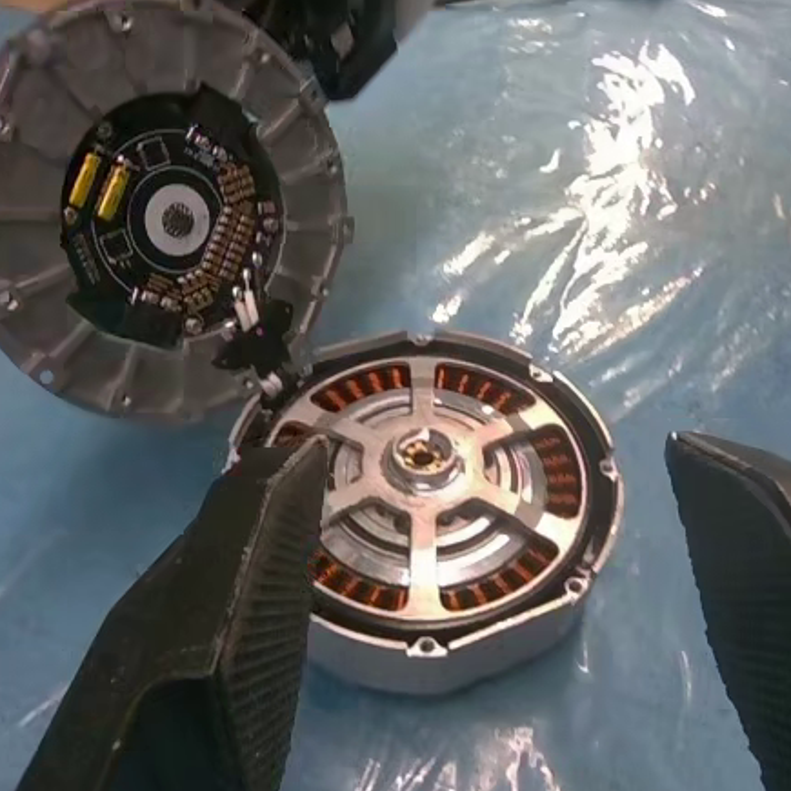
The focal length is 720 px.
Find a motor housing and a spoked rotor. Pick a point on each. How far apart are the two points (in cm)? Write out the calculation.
Motor housing: pixel (435, 508), depth ≈ 16.8 cm
Spoked rotor: pixel (420, 473), depth ≈ 17.4 cm
Gap in the image plane ≈ 0.8 cm
Depth gap = 17.4 - 16.8 = 0.6 cm
Total distance = sqrt(gap in the image plane^2 + depth gap^2) = sqrt(0.8^2 + 0.6^2) = 1.0 cm
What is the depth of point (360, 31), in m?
0.19
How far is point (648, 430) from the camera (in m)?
0.23
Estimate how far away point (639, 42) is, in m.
0.48
